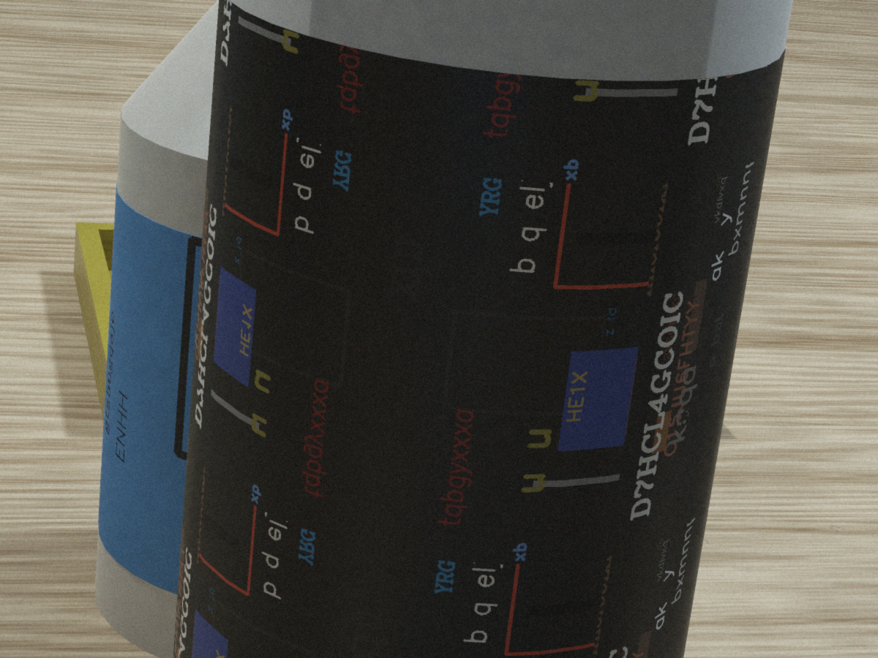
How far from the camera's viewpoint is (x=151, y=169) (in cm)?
37.4

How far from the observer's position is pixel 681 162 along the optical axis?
0.25 meters

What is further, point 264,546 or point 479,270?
point 264,546

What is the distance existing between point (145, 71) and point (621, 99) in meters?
0.62

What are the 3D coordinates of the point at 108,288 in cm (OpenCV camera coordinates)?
(-8.9, -1.1, 54.9)

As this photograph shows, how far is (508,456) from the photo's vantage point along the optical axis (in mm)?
258

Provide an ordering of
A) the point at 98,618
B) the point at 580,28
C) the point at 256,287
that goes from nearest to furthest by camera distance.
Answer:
the point at 580,28
the point at 256,287
the point at 98,618

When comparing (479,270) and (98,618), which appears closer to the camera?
(479,270)

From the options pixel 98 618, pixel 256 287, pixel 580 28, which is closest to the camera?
pixel 580 28

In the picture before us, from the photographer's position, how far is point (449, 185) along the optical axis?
0.24 m

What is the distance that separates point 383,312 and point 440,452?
1.9cm

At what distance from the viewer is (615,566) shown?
27.0cm

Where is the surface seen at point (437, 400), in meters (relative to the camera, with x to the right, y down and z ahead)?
(0.000, 0.009, 0.255)

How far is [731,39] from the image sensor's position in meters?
0.25

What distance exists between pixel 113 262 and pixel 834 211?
16.42 inches

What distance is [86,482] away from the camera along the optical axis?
472mm

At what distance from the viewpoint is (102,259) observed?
0.57 m

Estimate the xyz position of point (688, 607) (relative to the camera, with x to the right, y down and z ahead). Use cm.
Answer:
(3.6, 4.0, 29.2)

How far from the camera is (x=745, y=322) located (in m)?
0.63

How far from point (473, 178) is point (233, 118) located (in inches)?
1.45

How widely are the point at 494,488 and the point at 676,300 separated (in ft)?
0.11

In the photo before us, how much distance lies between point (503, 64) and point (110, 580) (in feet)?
0.66
